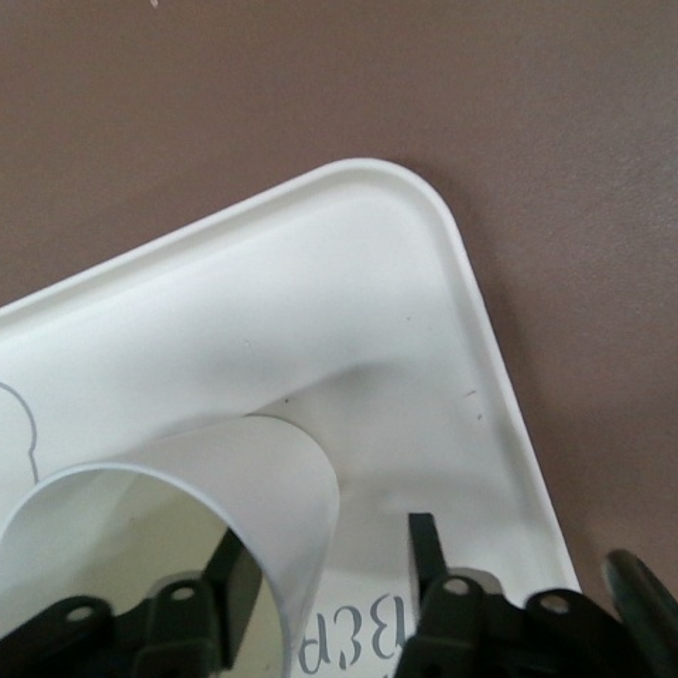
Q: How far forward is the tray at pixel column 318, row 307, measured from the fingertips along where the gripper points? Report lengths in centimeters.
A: 3.5
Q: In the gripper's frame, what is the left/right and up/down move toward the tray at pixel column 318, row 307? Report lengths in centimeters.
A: left by 0.6 / up by 6.8
